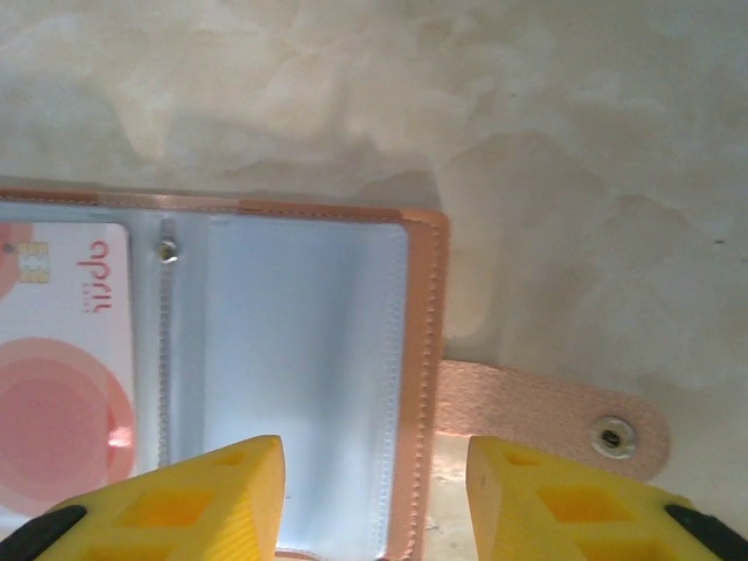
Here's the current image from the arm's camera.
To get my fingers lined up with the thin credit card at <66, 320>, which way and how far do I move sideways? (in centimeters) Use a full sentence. Relative to the jaws, the side-to-side position of the thin credit card at <66, 320> is 8.7 cm left.
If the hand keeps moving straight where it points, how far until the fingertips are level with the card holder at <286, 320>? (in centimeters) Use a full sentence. Counting only the direction the gripper points, the card holder at <286, 320> is ahead of the jaw tips by 4.3 cm.
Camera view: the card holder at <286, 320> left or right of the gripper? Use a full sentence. The card holder at <286, 320> lies to the gripper's left.
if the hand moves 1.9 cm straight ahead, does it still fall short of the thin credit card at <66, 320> yes
